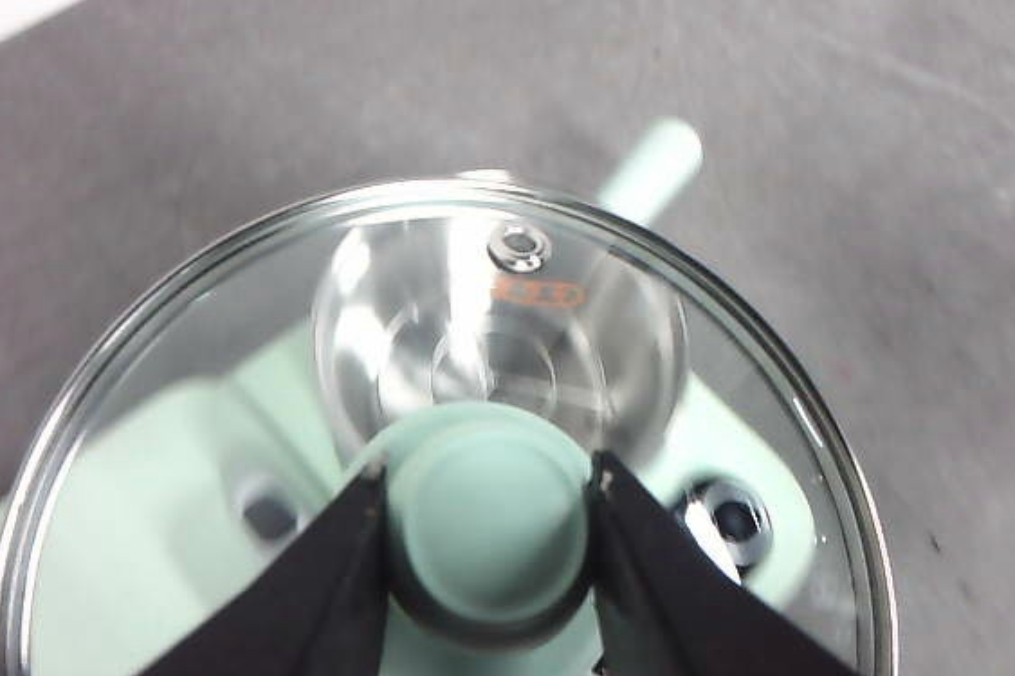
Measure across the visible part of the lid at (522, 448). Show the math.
Actual size ≈ 15.1 cm
Opposite edges: (33, 448), (844, 448)
Size in pixels = 844 − 33 = 811 px
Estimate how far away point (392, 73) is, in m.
0.56
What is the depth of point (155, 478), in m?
0.34
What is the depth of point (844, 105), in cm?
58.7
